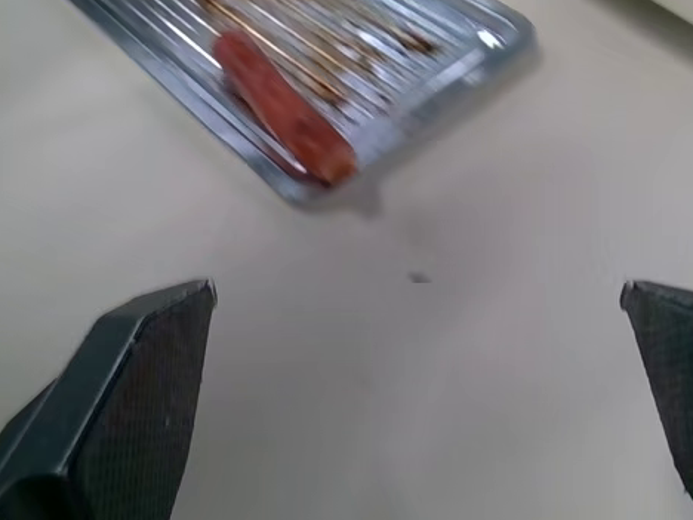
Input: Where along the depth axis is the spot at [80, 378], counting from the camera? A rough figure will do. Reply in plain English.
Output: As far as I can tell, the spot at [80, 378] is 7 centimeters from the camera.
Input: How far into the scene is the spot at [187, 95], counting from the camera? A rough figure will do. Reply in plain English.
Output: Relative to the camera, the spot at [187, 95] sits at a depth of 25 centimeters.
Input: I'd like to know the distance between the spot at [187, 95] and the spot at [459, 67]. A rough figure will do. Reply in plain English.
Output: Straight-line distance, the spot at [187, 95] to the spot at [459, 67]: 12 centimeters.
